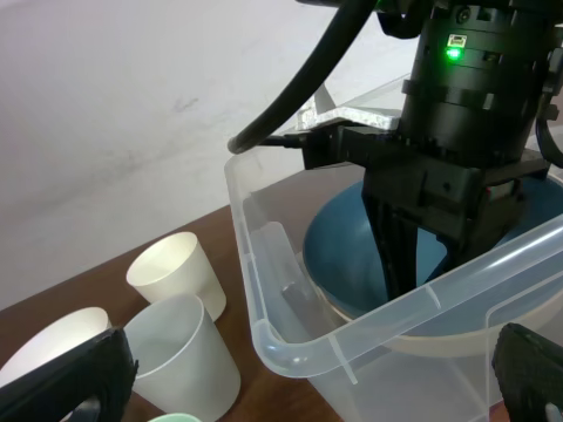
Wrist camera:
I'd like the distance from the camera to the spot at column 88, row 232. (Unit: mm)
I'd estimate 633 millimetres.
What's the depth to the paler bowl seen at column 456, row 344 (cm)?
It's about 19.1 centimetres away.
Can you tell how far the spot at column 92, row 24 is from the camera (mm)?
Its depth is about 519 millimetres.
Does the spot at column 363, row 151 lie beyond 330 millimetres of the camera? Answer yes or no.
no
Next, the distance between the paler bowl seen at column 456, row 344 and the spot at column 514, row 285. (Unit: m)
The distance is about 0.042 metres.
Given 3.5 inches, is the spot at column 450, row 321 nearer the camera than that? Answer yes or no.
no
